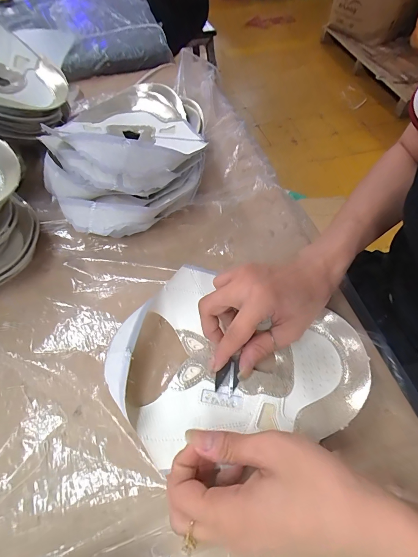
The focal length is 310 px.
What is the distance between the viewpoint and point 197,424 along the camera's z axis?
256 millimetres

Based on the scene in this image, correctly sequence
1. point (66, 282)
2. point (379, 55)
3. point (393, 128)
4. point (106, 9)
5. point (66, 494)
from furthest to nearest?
point (379, 55) → point (393, 128) → point (106, 9) → point (66, 282) → point (66, 494)

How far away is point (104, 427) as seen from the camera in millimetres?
254

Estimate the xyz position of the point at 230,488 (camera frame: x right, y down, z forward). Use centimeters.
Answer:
(1.3, 12.8, 18.5)

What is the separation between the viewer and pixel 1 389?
27.2 centimetres

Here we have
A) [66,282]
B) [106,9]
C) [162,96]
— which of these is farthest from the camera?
[106,9]

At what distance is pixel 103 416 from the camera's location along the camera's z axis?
25.6cm

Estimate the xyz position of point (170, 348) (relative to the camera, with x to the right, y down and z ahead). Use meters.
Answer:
(-0.037, 0.067, 0.292)

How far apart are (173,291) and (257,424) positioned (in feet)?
0.46

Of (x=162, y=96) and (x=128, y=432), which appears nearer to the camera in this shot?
(x=128, y=432)

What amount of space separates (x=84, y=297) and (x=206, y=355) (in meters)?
0.14

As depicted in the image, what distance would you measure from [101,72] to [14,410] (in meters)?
0.60

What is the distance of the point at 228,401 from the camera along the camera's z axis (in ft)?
0.87

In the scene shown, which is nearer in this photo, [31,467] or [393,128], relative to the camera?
[31,467]

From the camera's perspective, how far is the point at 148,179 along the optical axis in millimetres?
308

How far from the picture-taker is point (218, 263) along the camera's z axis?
0.34 metres

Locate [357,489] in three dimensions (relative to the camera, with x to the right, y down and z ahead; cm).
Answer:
(8.1, 11.5, 16.7)

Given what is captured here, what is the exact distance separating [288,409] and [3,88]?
1.691 feet

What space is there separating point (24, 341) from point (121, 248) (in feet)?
0.45

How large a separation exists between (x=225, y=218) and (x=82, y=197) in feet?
0.54

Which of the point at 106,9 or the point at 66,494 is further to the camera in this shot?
the point at 106,9

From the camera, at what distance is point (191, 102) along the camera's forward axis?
17.17 inches

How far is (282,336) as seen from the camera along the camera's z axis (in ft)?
0.88
